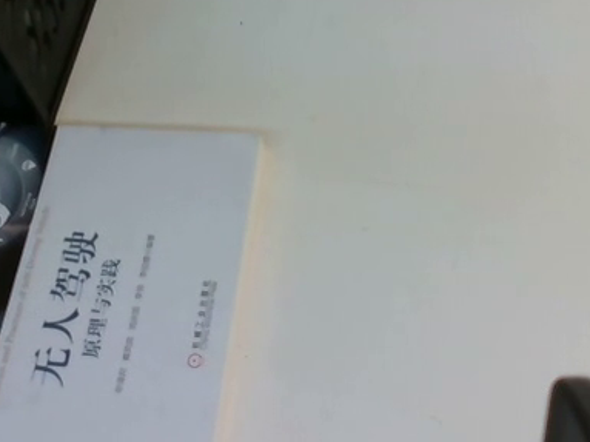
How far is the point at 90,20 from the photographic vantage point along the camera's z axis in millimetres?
497

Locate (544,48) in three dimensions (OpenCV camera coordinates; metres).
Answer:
(0.121, -0.084, 0.463)

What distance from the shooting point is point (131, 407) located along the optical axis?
38.8 centimetres

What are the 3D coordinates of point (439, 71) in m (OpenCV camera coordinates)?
(0.071, -0.073, 0.462)

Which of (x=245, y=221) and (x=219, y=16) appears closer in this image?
(x=245, y=221)

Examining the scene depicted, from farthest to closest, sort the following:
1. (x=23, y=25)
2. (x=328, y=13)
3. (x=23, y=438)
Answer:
(x=328, y=13)
(x=23, y=25)
(x=23, y=438)

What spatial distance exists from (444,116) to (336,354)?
0.130 metres

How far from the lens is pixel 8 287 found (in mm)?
418

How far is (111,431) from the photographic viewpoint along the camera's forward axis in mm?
384

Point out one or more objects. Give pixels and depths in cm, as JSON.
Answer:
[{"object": "bare table", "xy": [445, 113], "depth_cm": 45.0}]

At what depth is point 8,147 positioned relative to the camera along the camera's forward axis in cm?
45.2

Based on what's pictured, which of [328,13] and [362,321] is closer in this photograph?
[362,321]

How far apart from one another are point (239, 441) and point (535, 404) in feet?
0.392

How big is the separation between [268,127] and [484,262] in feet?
0.400

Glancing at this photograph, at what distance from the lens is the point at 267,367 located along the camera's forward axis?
0.399 metres

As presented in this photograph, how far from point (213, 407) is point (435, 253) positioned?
0.118 m

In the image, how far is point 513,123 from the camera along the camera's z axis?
444mm

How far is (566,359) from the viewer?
391mm
